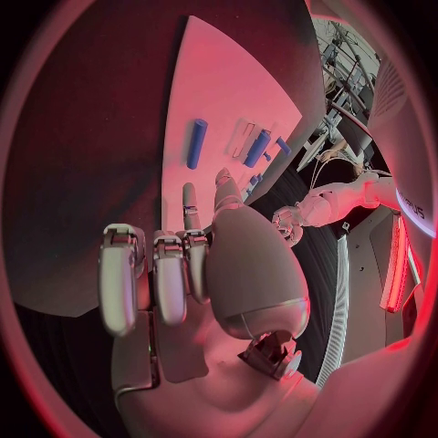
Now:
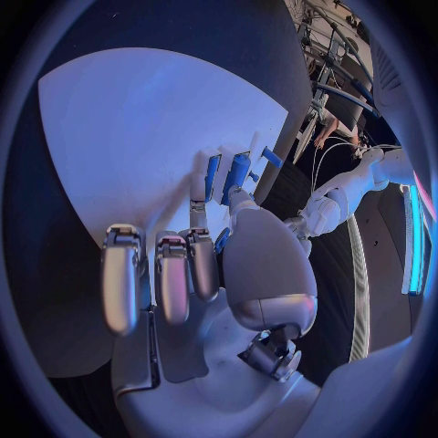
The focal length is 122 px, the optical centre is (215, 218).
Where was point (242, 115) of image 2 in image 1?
[270, 104]
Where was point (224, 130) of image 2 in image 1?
[259, 109]
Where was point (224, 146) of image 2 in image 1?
[255, 120]
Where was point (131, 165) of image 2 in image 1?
[210, 100]
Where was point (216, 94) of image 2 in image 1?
[261, 84]
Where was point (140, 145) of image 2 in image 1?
[218, 91]
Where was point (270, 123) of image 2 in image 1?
[286, 119]
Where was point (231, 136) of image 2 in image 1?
[261, 115]
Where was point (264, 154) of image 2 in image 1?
[278, 142]
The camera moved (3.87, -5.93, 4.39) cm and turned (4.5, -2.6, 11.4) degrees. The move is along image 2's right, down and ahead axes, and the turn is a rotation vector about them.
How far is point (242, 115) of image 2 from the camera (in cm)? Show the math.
In image 1: (270, 104)
Lens distortion: too large to triangulate
Depth ~ 12.9 cm
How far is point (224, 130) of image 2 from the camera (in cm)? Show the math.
In image 1: (259, 109)
Lens distortion: too large to triangulate
Depth ~ 12.2 cm
